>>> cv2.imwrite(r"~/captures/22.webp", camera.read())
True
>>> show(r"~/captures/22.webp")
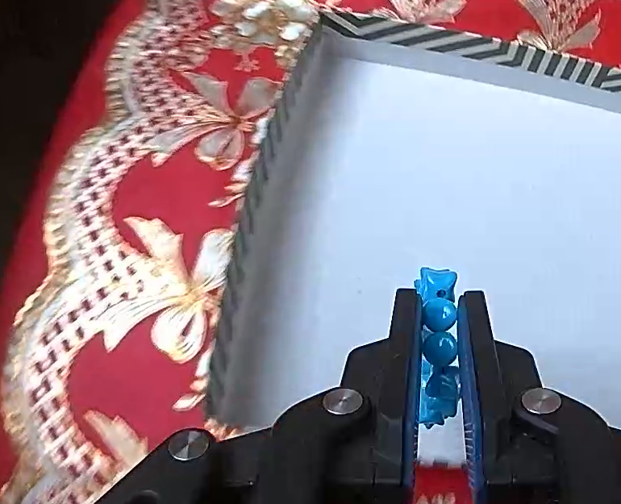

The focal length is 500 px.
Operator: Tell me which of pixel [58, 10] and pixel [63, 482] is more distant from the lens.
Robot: pixel [58, 10]
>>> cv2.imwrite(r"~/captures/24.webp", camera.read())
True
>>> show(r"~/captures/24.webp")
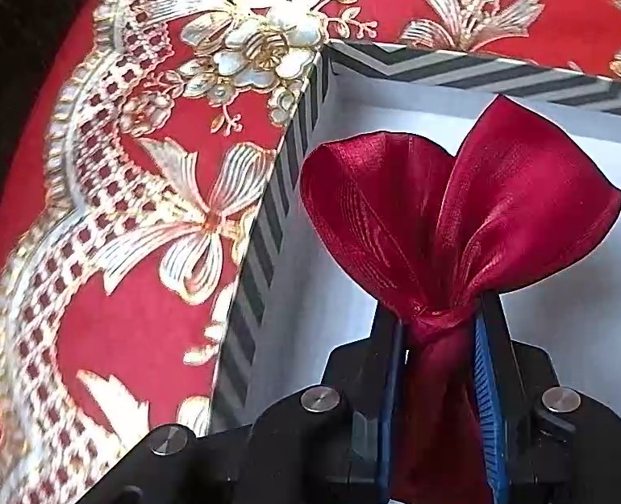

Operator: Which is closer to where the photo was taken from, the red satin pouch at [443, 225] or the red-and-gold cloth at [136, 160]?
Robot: the red satin pouch
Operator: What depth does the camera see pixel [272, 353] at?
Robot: ~0.159 meters
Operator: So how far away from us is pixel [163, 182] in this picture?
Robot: ~0.205 meters
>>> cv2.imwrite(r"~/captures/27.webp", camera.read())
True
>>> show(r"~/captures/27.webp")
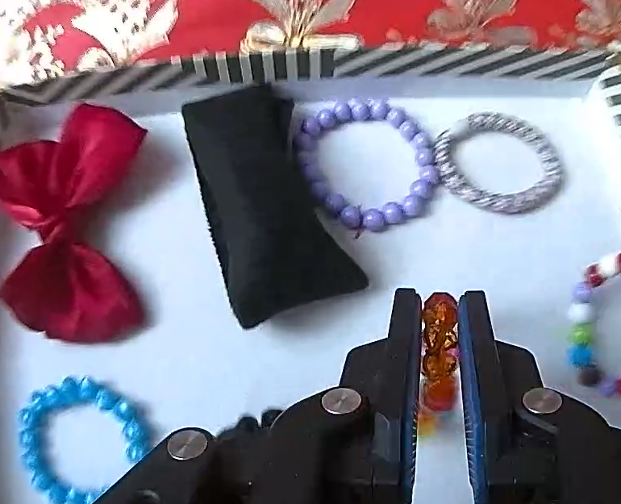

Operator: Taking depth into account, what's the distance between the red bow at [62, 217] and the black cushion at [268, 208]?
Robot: ~0.098 meters
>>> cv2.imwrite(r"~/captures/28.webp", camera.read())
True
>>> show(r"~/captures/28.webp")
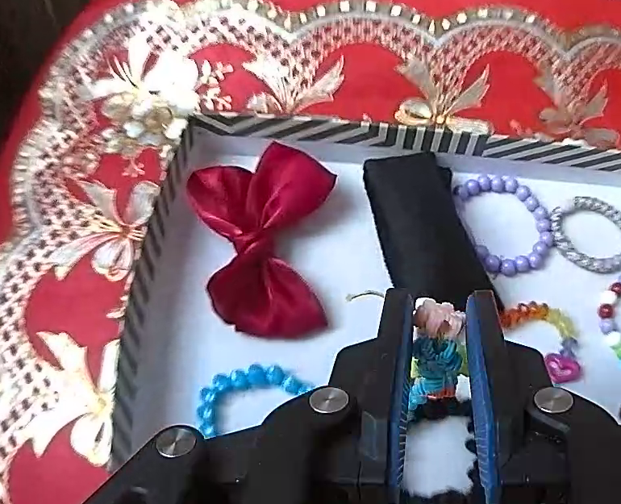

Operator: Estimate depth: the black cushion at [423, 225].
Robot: ~0.256 meters
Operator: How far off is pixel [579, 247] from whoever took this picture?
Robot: ~0.279 meters
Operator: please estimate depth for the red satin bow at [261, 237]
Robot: ~0.264 meters
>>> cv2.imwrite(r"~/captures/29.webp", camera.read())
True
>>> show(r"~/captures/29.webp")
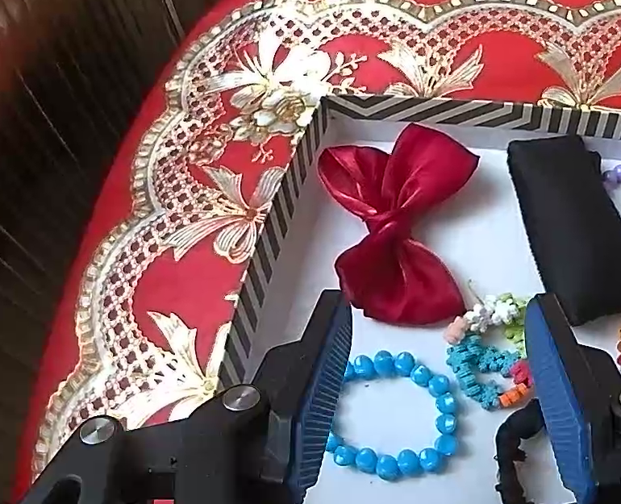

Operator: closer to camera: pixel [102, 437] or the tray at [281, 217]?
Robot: pixel [102, 437]
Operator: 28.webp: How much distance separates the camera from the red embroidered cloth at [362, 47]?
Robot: ~0.336 meters
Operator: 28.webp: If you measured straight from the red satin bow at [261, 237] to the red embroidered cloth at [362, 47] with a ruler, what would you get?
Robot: ~0.167 meters
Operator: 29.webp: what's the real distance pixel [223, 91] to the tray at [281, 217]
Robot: ~0.157 meters
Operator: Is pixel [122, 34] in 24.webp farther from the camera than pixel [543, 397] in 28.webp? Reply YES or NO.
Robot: YES
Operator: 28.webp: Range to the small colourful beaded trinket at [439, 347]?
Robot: ~0.121 meters
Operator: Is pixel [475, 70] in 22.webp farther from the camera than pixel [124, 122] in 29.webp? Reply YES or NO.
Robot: NO
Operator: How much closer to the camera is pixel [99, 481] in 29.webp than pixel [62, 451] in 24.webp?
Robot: 0.103 meters
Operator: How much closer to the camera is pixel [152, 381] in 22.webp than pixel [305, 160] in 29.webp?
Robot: 0.042 meters
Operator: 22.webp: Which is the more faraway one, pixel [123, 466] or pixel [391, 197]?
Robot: pixel [391, 197]
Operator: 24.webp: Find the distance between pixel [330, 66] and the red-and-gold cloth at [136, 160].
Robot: ~0.096 meters
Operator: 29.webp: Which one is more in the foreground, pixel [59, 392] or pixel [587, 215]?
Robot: pixel [587, 215]
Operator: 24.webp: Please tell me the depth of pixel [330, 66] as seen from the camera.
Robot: ~0.178 meters
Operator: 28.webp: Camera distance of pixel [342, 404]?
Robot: ~0.081 meters
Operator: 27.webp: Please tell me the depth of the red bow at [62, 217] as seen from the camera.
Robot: ~0.204 meters
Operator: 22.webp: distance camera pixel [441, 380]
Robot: ~0.121 meters
